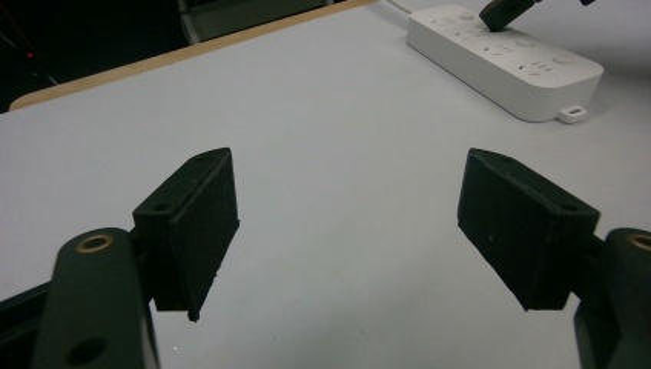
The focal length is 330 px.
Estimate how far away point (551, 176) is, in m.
0.22
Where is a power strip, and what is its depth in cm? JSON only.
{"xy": [536, 79], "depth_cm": 25.9}
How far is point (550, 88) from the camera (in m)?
0.25
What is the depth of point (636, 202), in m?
0.20
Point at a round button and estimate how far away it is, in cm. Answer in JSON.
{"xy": [564, 57], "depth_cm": 27.7}
